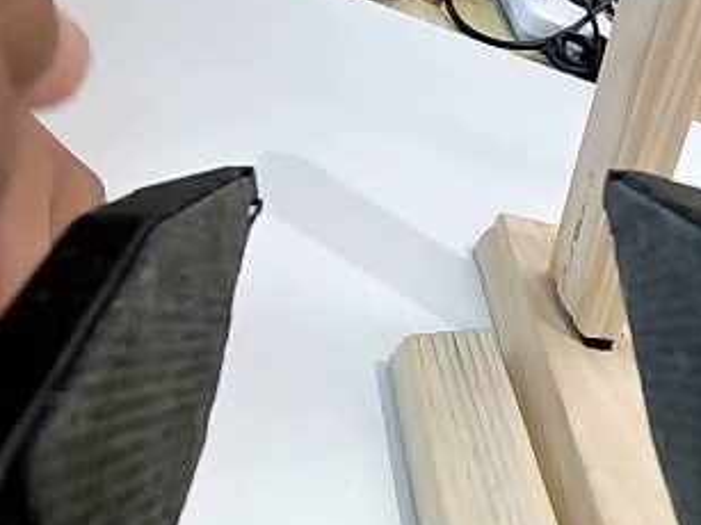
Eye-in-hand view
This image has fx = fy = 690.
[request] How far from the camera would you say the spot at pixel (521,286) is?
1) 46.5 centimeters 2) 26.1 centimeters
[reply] 2
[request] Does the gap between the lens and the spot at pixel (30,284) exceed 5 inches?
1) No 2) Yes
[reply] 1
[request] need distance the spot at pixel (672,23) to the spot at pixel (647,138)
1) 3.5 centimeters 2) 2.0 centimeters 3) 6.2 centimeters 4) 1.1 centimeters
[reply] 1
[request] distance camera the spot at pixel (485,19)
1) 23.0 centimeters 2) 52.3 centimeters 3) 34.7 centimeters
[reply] 2
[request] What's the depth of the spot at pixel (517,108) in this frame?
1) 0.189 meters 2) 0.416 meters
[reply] 2
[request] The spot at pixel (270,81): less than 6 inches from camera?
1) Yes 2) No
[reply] 2
